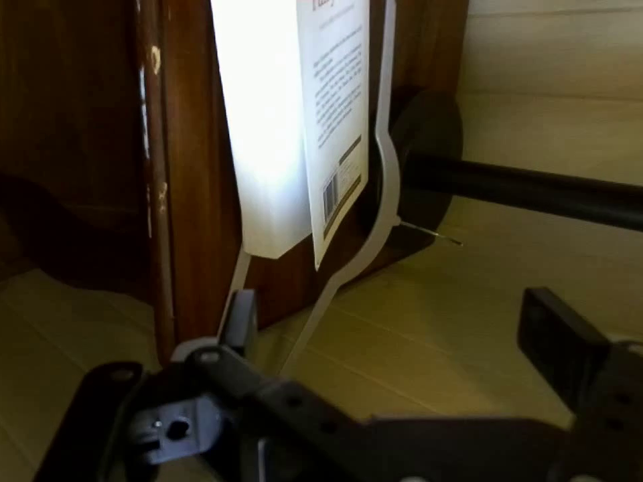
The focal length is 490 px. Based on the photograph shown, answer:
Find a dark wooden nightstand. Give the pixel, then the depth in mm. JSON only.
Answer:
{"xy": [189, 167], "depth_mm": 290}

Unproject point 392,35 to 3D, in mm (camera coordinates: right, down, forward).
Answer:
(54, -157, 379)

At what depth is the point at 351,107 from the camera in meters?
0.337

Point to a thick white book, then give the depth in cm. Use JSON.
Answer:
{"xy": [270, 134], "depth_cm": 27.6}

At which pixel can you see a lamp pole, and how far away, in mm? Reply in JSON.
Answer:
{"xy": [571, 199], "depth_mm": 376}

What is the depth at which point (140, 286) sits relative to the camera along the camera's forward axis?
1.259 feet

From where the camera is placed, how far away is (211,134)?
0.968ft

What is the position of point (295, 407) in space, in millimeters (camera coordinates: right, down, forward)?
(-5, 30, 89)

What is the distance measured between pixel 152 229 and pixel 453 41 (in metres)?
0.367

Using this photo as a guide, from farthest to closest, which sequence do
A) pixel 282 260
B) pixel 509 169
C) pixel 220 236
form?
1. pixel 509 169
2. pixel 282 260
3. pixel 220 236

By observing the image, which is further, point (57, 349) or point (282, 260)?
point (57, 349)

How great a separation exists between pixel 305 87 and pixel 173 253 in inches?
5.02

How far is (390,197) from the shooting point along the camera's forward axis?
1.361 feet

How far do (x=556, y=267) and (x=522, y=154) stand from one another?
0.135m

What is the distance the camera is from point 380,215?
0.415 meters

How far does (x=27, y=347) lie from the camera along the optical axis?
0.535 meters

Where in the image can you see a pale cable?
[390,154]

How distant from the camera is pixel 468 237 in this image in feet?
2.028

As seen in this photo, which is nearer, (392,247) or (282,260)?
(282,260)

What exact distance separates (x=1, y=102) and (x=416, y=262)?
0.600m

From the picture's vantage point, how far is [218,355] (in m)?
0.113
